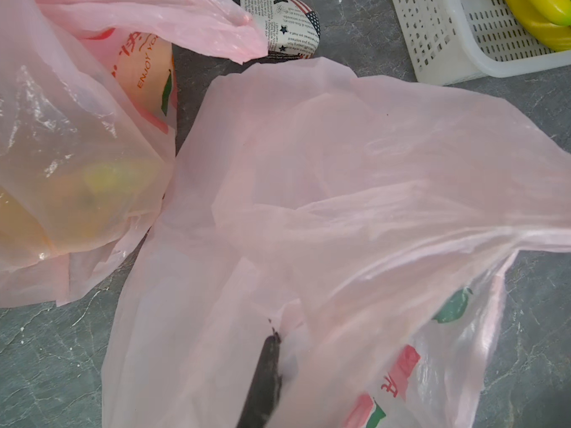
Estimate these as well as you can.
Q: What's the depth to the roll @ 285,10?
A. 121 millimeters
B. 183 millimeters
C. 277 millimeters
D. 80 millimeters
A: C. 277 millimeters
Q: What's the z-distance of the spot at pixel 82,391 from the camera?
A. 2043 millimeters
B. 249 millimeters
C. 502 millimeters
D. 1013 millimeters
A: B. 249 millimeters
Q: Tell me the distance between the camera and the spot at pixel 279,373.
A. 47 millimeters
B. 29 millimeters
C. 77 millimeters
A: C. 77 millimeters
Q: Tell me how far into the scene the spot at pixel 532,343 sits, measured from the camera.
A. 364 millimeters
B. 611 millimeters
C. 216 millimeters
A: A. 364 millimeters
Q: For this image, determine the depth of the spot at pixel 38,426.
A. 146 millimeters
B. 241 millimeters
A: B. 241 millimeters
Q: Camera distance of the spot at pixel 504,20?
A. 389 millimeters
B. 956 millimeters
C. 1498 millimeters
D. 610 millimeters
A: A. 389 millimeters
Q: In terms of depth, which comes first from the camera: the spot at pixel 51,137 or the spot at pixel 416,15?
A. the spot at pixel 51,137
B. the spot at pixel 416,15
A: A. the spot at pixel 51,137
